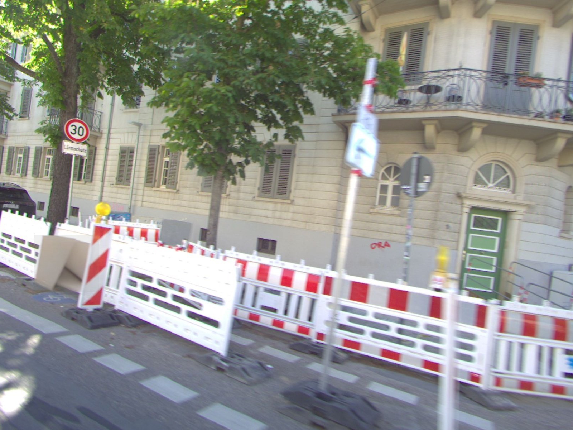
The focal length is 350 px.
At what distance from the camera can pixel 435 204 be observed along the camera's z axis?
9263 millimetres

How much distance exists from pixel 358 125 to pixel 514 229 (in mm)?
8438

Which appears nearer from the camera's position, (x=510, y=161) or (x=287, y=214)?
(x=510, y=161)

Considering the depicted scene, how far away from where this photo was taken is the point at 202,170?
7355 millimetres

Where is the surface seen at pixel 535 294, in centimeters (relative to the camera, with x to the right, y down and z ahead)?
(543, 167, 777)

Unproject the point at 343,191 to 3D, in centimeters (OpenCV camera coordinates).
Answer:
(170, -66, 1056)

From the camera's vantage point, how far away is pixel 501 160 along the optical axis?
928 centimetres

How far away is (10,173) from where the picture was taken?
69.4ft

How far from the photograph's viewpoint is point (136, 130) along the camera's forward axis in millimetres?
15169

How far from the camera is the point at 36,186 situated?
19.6m

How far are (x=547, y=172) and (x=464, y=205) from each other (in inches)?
89.7

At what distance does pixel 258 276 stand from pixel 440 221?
5857 millimetres

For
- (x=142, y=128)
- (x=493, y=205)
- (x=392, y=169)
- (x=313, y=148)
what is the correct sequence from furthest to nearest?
(x=142, y=128)
(x=313, y=148)
(x=392, y=169)
(x=493, y=205)

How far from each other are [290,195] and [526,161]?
6.41 m

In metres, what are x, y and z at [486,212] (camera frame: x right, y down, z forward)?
(5.29, -0.07, 9.46)

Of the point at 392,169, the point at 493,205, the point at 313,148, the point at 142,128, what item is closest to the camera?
the point at 493,205

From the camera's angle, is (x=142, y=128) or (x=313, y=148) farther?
(x=142, y=128)

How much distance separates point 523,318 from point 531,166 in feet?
21.9

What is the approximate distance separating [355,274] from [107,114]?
45.8 ft

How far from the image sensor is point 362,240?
33.1 ft

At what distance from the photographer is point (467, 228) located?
9.44 metres

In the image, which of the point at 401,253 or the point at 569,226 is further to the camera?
the point at 569,226

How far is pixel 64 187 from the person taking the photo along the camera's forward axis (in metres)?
10.3
